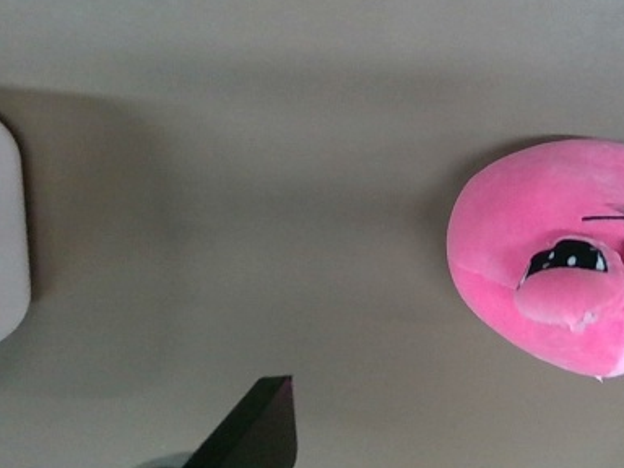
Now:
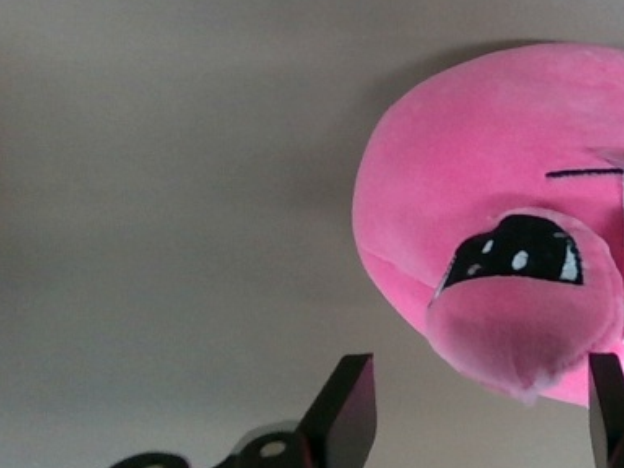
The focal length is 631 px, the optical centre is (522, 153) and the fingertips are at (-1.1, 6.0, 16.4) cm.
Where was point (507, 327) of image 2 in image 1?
[568, 291]
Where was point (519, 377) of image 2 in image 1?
[574, 316]
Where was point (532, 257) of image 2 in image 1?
[578, 259]
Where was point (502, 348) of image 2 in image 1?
[565, 302]
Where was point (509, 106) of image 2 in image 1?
[558, 177]
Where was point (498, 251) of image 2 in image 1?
[558, 256]
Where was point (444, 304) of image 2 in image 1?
[529, 283]
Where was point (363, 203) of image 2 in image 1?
[458, 238]
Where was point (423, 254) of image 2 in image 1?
[504, 266]
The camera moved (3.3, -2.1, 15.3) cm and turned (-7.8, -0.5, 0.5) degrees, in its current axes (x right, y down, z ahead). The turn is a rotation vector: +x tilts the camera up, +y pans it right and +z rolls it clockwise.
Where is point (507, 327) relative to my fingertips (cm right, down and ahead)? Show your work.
Same point in image 1: (568, 291)
Lens distortion: small
Without the rotation = (568, 291) rotated by (7.8, 0.5, -0.5) degrees = (573, 203)
Shift in y = 203 - 327 = -124 px
Pixels from centre = 203 - 153 = 50 px
Depth = (focal length × move down - pixels from centre × move ahead) / shift = (631 × (-2.1) - 50 × 15.3) / (-124) = (-1325.1 - 765) / (-124) = -2090.1 / (-124) = 16.9 cm
Right of the camera = (x - centre x) × depth / focal length = (507 - 522) × 16.9 / 631 = -0.4 cm
Down from the camera = (y - centre y) × depth / focal length = (327 - 153) × 16.9 / 631 = 4.7 cm
From the fingertips = (right, down, depth) - fingertips = (-0.4, 4.7, 16.9) - (-1.1, 6.0, 16.4) = (0.7, -1.3, 0.5) cm
Would closing now pinch that exact spot? maybe
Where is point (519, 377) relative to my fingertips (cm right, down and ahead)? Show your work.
Same point in image 1: (574, 316)
Lens distortion: small
Without the rotation = (574, 316) rotated by (7.8, 0.5, -0.5) degrees = (579, 227)
Shift in y = 227 - 377 = -150 px
Pixels from centre = 227 - 153 = 74 px
Depth = (focal length × move down - pixels from centre × move ahead) / shift = (631 × (-2.1) - 74 × 15.3) / (-150) = (-1325.1 - 1132.2) / (-150) = -2457.3 / (-150) = 16.4 cm
Right of the camera = (x - centre x) × depth / focal length = (519 - 522) × 16.4 / 631 = -0.1 cm
Down from the camera = (y - centre y) × depth / focal length = (377 - 153) × 16.4 / 631 = 5.8 cm
From the fingertips = (right, down, depth) - fingertips = (-0.1, 5.8, 16.4) - (-1.1, 6.0, 16.4) = (1.0, -0.2, 0.0) cm
Would closing now pinch that exact spot? yes
